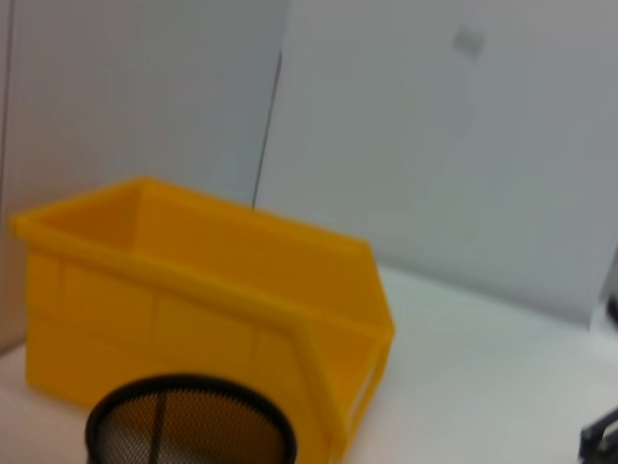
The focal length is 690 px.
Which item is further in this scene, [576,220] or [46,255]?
[576,220]

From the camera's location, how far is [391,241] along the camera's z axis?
0.79 m

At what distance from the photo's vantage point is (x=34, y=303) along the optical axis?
419 millimetres

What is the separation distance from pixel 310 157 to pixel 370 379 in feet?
1.25

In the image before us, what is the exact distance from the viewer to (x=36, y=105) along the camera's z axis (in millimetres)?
444

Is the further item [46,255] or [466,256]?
[466,256]

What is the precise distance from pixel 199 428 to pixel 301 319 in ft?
0.24

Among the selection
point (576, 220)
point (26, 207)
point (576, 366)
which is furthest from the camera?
point (576, 220)

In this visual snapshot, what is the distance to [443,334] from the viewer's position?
64.7 cm

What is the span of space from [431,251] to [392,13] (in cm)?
26.2

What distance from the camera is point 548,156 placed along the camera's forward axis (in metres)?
0.72

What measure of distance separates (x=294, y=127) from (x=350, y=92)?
76 millimetres

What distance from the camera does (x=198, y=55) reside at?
60.8 cm

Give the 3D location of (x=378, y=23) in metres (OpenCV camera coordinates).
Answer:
(0.074, -0.220, 0.732)

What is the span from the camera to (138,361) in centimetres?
40.8

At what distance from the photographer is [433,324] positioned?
0.66m

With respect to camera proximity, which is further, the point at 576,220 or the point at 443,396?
the point at 576,220

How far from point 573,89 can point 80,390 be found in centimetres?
54.0

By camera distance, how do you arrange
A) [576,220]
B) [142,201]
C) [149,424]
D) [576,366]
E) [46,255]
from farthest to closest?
1. [576,220]
2. [576,366]
3. [142,201]
4. [46,255]
5. [149,424]

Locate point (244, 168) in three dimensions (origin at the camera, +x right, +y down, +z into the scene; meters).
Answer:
(-0.072, -0.071, 0.779)

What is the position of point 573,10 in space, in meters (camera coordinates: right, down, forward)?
(0.256, -0.215, 0.678)

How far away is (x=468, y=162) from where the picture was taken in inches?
29.20

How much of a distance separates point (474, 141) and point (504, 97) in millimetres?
54
